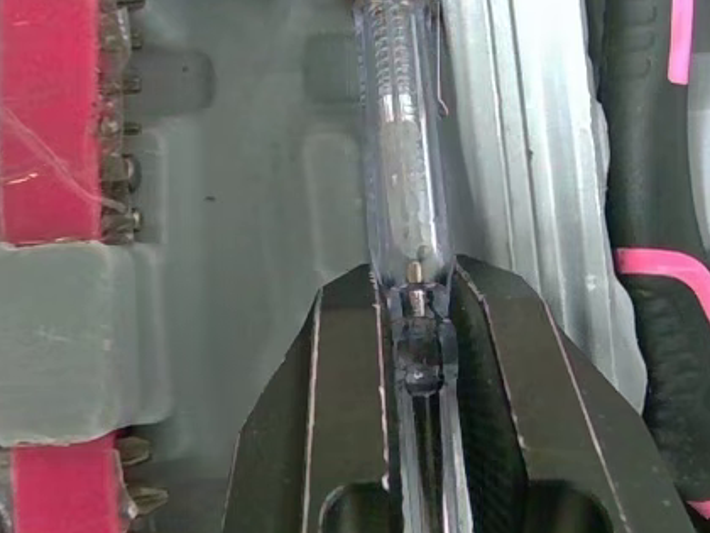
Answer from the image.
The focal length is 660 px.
The range from the camera to the pliers at [692, 263] is 10.1cm.
The point at [448, 56] is at a depth of 10.1cm.
The segment joining the point at [558, 14] and the pliers at [692, 263] has a length of 4.3cm.
Along the camera's viewing axis, the point at [413, 73] is 9.8cm out.
The camera is separated from the point at [308, 170] by 11.5cm.
Relative to the camera, the point at [328, 356] sits at a depth of 7.2cm.
The point at [705, 61] and the point at [328, 356] sit about 9.1cm from each other.
The z-distance from the camera to the point at [389, 122] is 9.7cm.
